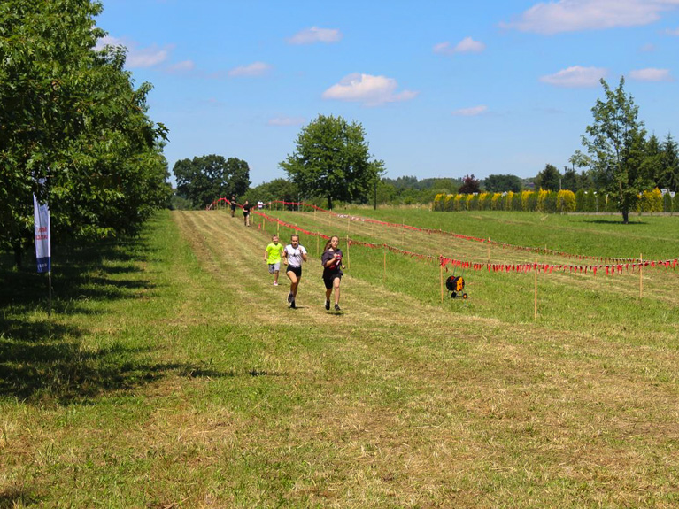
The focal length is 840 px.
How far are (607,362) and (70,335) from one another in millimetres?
8981

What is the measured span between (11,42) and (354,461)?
712cm

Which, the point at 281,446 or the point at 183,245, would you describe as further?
the point at 183,245

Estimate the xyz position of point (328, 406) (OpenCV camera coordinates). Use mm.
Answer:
(-119, 1711, 9446)

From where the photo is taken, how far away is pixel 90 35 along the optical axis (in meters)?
28.5

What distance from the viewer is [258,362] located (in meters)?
12.3

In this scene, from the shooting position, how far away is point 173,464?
23.6 ft

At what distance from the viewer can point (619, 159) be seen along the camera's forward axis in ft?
228

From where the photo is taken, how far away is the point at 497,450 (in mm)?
7667

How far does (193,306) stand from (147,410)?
1127 cm

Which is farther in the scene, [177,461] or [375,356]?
[375,356]

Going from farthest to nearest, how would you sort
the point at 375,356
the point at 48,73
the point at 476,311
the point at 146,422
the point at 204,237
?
1. the point at 204,237
2. the point at 476,311
3. the point at 48,73
4. the point at 375,356
5. the point at 146,422

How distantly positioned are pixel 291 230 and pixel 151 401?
41.1m

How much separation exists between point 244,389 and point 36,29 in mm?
10811

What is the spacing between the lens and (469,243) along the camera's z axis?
163ft

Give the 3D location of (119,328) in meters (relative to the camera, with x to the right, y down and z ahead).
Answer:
(-4.11, 1.39, 15.68)

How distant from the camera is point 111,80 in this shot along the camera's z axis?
1118 inches

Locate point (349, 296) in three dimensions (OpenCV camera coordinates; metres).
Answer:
(0.27, 1.16, 23.03)

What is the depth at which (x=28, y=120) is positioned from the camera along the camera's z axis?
11018mm

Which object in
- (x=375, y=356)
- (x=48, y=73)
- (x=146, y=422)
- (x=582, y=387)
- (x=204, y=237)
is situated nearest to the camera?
(x=146, y=422)

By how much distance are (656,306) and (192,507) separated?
18109 millimetres

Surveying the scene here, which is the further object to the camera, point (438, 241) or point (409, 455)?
point (438, 241)

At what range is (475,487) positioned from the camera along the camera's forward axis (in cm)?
662
